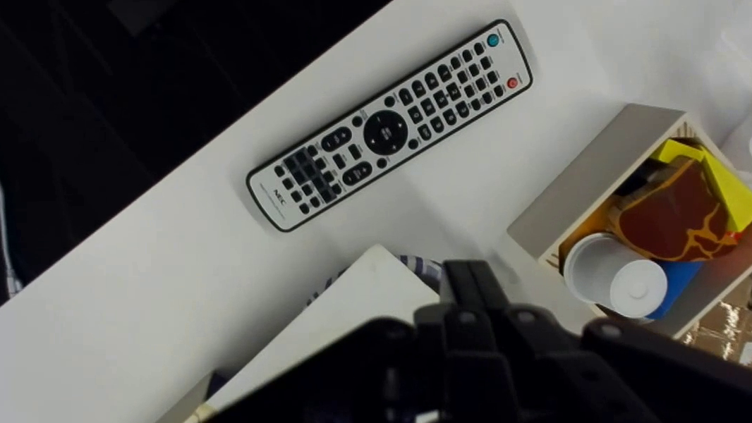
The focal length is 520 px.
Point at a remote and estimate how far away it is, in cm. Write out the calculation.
Pixel: (429, 95)
Opposite edges: (258, 211), (521, 48)
Apparent size = sqrt((521 - 258)^2 + (211 - 48)^2) = 309 px
Actual size ≈ 20.7 cm
Depth = focal length * actual size / apparent size = 520 * 20.7 / 309 = 34.8 cm
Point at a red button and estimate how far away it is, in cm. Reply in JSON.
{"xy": [513, 83], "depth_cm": 34.8}
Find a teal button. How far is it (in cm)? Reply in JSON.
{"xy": [492, 39], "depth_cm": 33.7}
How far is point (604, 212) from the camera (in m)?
0.353
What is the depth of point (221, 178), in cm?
36.5
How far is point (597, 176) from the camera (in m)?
0.357
